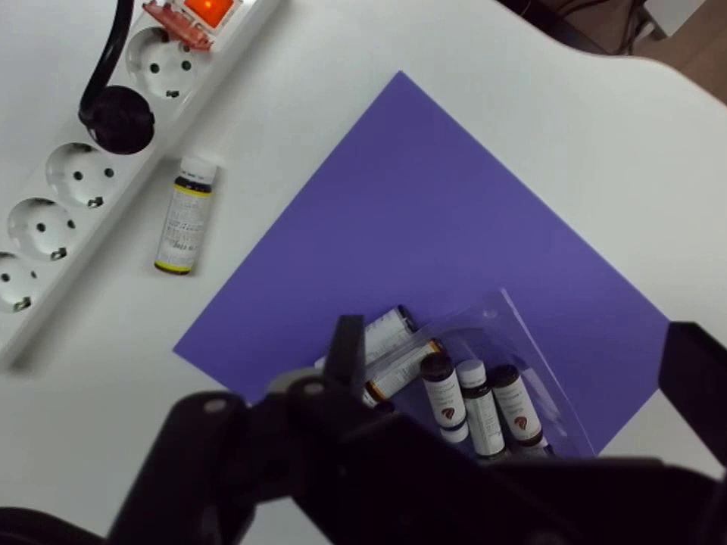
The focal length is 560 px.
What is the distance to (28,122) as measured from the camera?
0.385 meters

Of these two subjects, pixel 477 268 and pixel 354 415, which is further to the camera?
pixel 477 268

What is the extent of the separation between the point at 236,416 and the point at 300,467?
20 mm

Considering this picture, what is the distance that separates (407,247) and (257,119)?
0.451ft

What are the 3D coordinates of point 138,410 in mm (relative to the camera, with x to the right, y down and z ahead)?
(-169, 105, 437)

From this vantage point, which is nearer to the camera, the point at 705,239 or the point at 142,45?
the point at 142,45

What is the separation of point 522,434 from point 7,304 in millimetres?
370

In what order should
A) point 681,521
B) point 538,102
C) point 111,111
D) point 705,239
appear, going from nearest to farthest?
point 681,521 → point 111,111 → point 538,102 → point 705,239

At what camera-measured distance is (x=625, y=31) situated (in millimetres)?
1254

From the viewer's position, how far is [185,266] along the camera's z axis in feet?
1.285

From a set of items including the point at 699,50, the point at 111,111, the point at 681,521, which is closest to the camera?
the point at 681,521

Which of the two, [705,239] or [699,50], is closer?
[705,239]

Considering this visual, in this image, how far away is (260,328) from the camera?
0.422 meters

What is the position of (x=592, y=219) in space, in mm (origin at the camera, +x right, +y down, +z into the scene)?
(174, -40, 409)

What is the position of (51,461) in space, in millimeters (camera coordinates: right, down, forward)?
(-235, 144, 445)

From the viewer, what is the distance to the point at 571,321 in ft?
1.399

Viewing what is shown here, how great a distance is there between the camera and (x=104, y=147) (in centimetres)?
34.6

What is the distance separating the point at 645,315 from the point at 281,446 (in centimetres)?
39.7

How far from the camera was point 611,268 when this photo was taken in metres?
0.418

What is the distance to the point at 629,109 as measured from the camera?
390 millimetres

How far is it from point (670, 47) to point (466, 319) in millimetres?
1231

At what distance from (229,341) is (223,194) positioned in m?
0.109

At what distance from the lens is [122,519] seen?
0.276 feet
